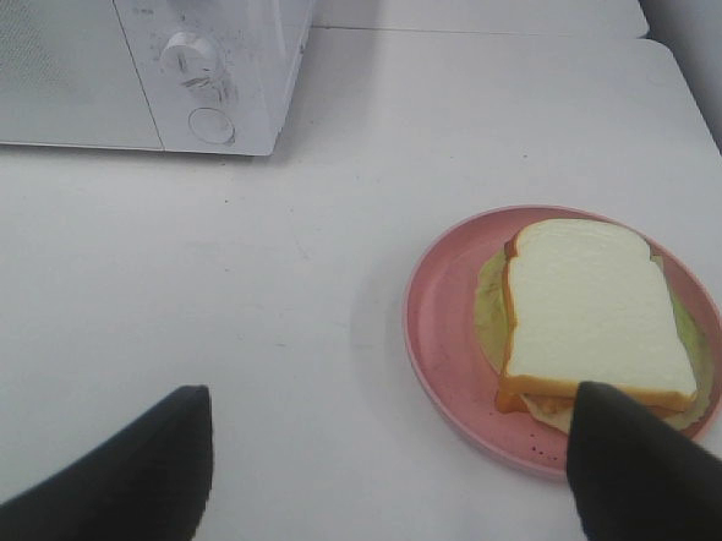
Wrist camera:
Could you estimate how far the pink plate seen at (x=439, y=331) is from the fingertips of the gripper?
12.1 inches
